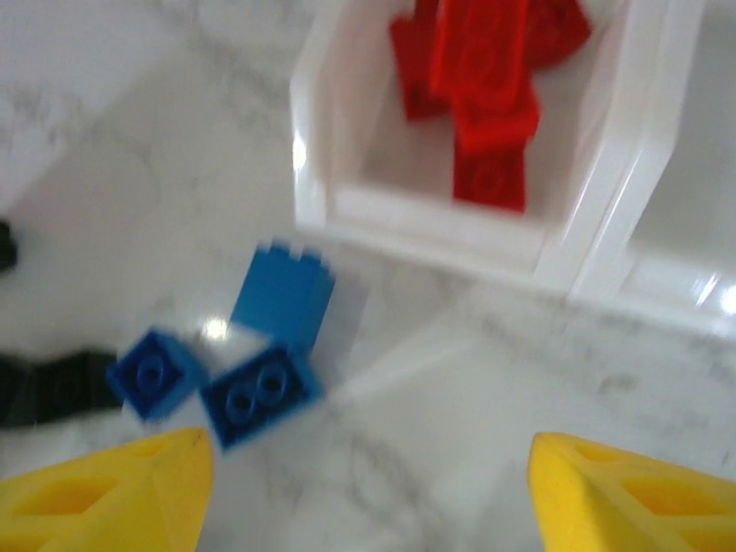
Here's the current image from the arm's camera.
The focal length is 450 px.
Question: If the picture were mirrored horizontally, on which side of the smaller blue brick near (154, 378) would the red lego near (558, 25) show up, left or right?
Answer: Left.

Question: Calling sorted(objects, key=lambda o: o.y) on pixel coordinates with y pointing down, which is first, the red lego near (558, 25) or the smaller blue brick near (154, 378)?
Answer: The red lego.

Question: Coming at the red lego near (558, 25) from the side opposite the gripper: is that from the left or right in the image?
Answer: Right.

